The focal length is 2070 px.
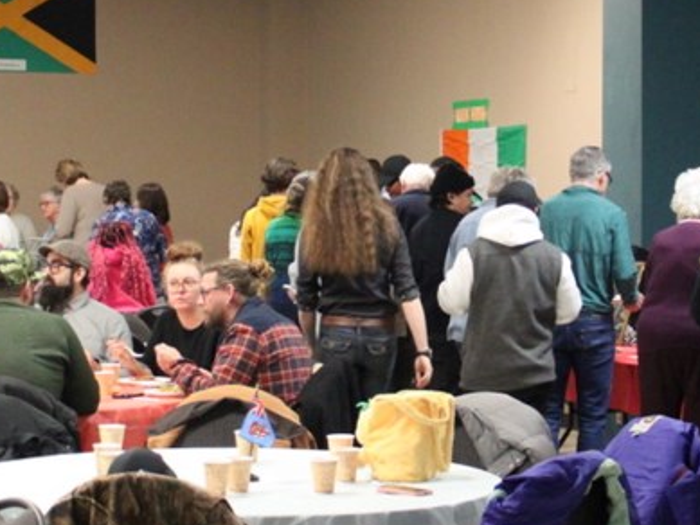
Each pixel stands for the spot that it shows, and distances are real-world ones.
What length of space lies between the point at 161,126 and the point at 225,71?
27.6 inches

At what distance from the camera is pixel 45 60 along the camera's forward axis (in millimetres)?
16318

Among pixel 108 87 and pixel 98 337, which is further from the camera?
pixel 108 87

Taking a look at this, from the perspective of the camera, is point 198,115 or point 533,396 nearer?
point 533,396

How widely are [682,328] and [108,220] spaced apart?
3.35m

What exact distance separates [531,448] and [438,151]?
8605 mm

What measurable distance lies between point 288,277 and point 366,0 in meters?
5.98

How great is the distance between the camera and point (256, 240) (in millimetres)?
10657

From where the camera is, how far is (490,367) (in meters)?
8.16

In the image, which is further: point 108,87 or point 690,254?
point 108,87

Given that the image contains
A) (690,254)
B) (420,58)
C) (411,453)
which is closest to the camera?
(411,453)

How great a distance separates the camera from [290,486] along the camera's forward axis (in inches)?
208

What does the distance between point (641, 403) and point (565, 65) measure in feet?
15.4

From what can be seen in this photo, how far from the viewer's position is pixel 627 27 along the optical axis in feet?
34.0

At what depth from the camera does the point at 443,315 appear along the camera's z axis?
9.21 meters

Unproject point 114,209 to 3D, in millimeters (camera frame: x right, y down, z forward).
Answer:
(-1337, -303, 11810)

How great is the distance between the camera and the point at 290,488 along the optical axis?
527 centimetres

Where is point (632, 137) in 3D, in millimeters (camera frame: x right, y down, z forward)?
(1424, -629, 10360)

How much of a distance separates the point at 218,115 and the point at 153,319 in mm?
7579

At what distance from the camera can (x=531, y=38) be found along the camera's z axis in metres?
13.0

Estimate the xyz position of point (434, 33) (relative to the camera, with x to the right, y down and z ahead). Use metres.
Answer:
(0.59, -1.59, 14.29)

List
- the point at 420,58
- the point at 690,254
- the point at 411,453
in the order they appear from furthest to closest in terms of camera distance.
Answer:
1. the point at 420,58
2. the point at 690,254
3. the point at 411,453

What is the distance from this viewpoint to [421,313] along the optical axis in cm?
811
